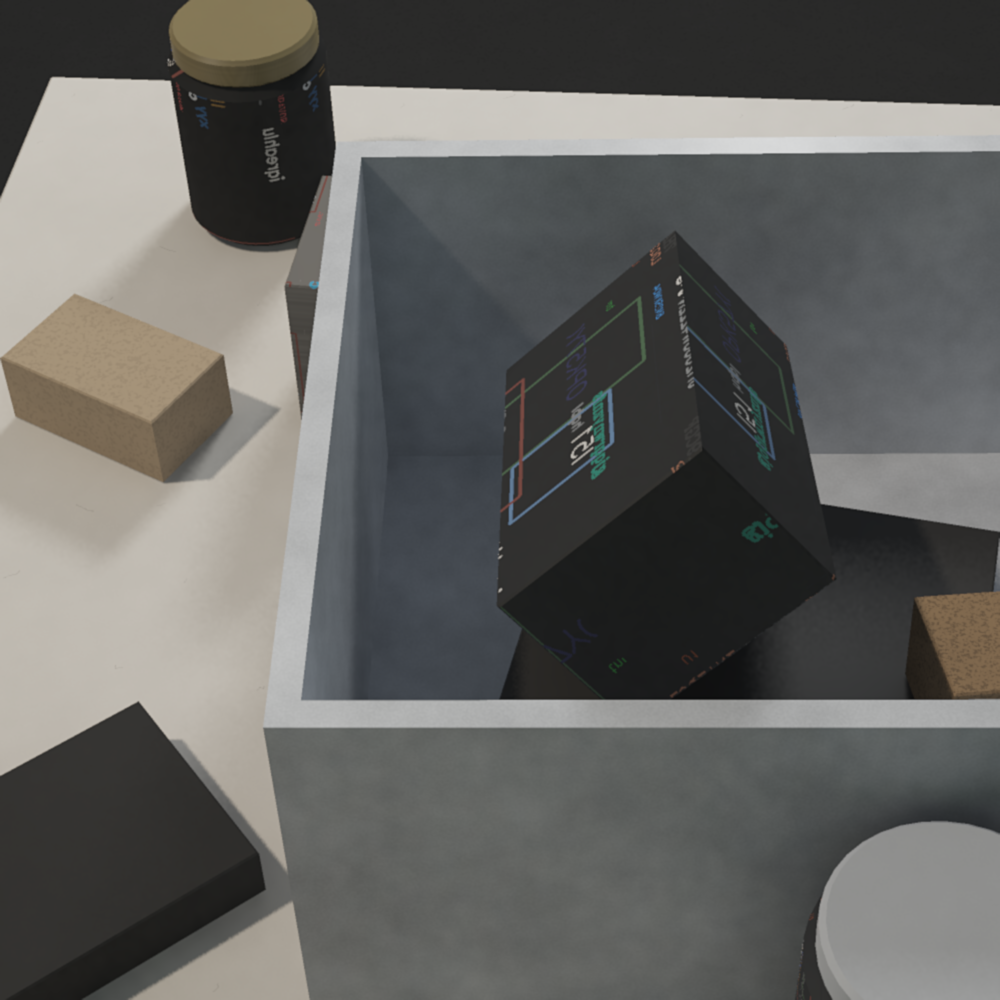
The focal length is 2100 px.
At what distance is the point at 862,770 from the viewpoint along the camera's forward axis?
25.43 inches

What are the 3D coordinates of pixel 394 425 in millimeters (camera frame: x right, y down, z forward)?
(-47, -34, 944)

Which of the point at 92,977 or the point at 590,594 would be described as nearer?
the point at 590,594

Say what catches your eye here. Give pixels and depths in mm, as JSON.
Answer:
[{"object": "jar", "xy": [252, 115], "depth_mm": 1009}]

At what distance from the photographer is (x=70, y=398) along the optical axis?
0.95m

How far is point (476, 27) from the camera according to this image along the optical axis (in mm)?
2579

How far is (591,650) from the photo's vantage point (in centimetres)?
68.2

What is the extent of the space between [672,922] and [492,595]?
0.732 feet

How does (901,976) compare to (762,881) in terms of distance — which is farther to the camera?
(762,881)

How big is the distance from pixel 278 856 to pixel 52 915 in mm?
91

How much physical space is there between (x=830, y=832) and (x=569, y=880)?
0.287 feet

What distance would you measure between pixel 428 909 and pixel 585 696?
10.3 centimetres

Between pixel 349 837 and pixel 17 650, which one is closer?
pixel 349 837

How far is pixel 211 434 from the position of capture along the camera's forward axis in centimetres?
97.4

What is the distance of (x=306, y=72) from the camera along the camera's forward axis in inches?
39.95

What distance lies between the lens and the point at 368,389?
2.840ft

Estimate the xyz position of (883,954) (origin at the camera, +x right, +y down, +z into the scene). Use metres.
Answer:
(0.112, 0.133, 0.613)

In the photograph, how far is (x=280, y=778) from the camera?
2.148 feet
